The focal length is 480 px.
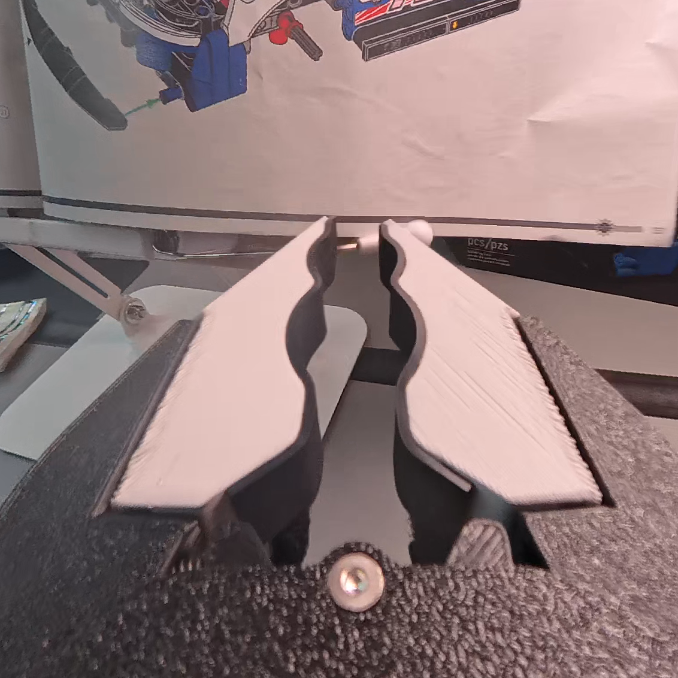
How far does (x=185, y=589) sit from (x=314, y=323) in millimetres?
58

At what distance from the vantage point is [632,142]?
137 mm

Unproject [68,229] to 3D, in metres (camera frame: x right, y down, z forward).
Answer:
(-0.101, -0.042, 0.181)

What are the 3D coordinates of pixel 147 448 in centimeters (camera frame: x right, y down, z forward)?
(-2.8, 1.5, 7.4)

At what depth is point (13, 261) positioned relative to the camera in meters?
0.496

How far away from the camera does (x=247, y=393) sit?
0.082m

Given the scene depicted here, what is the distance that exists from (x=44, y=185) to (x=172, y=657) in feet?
0.570

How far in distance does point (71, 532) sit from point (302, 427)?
31 mm

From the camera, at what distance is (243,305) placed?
100 mm

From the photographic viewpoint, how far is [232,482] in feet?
0.228

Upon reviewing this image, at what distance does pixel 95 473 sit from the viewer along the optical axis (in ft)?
0.235

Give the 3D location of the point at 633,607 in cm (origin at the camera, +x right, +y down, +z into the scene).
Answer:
(3.3, 2.9, 5.6)

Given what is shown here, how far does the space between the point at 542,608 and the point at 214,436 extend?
4.7 centimetres

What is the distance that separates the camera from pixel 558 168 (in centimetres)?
14.3

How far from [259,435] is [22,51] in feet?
0.598

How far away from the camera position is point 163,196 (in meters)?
0.159

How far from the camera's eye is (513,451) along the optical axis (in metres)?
0.072
